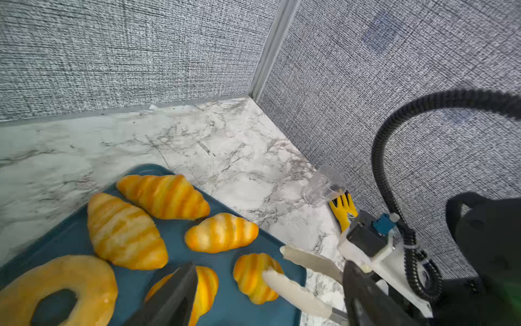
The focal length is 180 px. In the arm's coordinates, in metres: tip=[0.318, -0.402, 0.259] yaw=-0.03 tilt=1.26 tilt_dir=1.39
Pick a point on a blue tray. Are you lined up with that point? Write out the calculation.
Blue tray: at (66, 240)
Spot straight below the gripper: (193, 323)
Error right in the picture: about -0.187 m
Error up in the picture: about 0.076 m
Picture right, in the arm's axes = (cos(yaw), sin(yaw)) = (cos(-0.03), sin(-0.03)) = (1.000, -0.030)
Picture up, in the arm's axes = (-sin(yaw), cos(yaw)) = (0.030, 1.000)
Move = error right * picture right + error up * picture up = -0.187 * (1.000, -0.030) + 0.076 * (0.030, 1.000) = (-0.185, 0.082) m
New position = tip + move = (0.318, -0.402) + (-0.185, 0.082) = (0.133, -0.320) m
Length of the move = sqrt((-0.185)^2 + 0.082^2) = 0.202 m
Lined up (within 0.02 m)? 0.202 >= 0.02, so no
